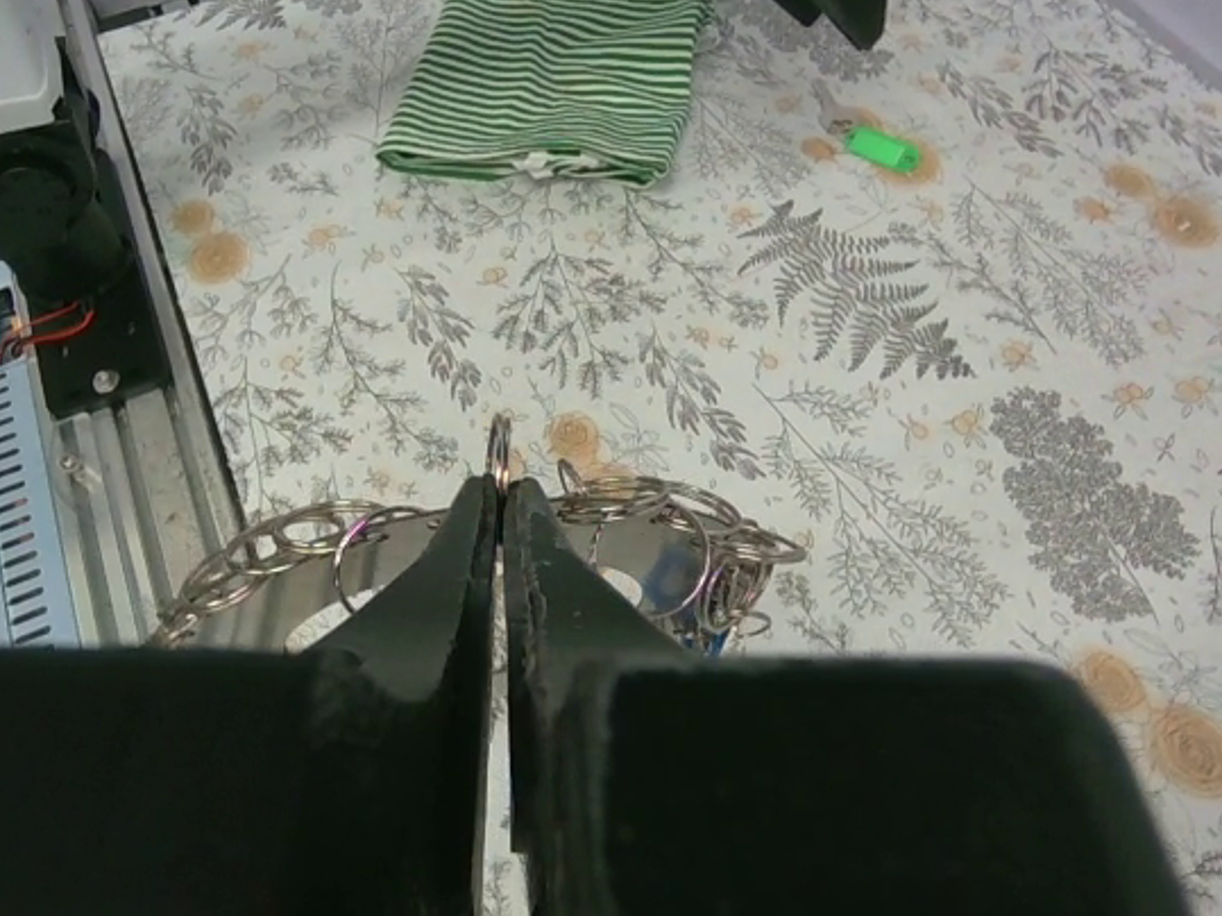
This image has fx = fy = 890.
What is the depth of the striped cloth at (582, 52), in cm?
63.1
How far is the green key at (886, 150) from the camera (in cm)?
56.7
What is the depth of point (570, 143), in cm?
54.5
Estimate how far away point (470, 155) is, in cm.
56.0
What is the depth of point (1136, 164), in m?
0.574
